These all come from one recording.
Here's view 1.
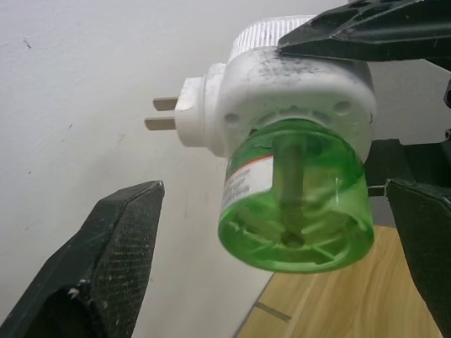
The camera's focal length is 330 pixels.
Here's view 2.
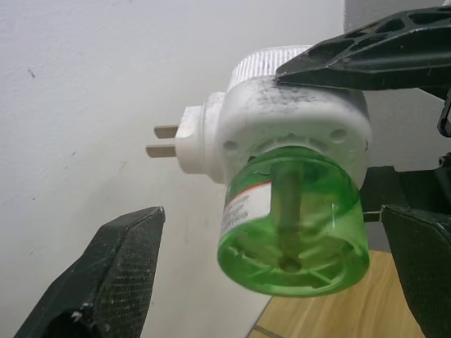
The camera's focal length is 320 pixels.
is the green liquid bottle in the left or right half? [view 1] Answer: right
